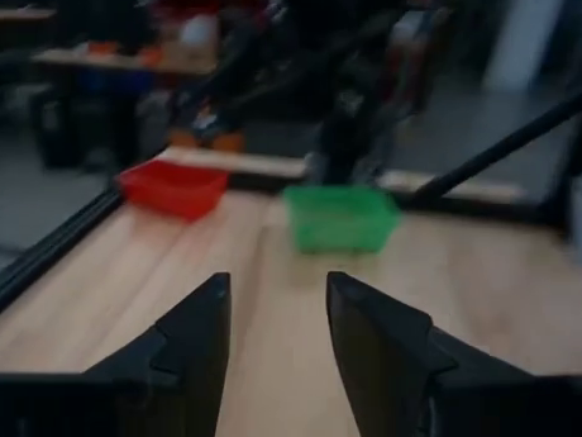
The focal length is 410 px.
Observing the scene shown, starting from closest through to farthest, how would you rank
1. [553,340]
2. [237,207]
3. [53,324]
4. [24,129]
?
[53,324]
[553,340]
[237,207]
[24,129]

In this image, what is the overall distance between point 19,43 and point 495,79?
4.545 metres

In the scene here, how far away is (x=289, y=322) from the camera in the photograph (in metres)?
0.469

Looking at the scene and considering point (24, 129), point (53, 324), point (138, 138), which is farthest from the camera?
point (24, 129)

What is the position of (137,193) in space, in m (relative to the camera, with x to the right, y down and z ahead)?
(-0.262, -0.043, 0.675)

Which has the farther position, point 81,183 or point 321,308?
point 81,183

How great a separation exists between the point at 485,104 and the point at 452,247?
14.224 ft

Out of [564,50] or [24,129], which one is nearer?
[24,129]

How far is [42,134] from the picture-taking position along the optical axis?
106.59 inches

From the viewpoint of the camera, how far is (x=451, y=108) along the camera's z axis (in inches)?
170.63

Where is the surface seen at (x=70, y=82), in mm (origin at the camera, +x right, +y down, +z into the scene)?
(-1676, -1029, 2950)

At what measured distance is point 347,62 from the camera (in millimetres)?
368

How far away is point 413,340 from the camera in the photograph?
0.232ft

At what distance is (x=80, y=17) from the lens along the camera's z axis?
3.611 m

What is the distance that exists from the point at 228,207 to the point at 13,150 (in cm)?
322.2

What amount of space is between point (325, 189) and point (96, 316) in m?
0.388

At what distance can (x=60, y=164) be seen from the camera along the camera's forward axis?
2.806 meters

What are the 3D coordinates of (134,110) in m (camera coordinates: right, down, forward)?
(-1.167, -0.802, 2.952)

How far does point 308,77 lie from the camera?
1.098 feet

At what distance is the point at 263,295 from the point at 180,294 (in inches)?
4.06

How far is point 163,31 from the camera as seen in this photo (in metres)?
2.461

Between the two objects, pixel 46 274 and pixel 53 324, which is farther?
pixel 46 274

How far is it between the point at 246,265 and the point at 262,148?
2218 mm
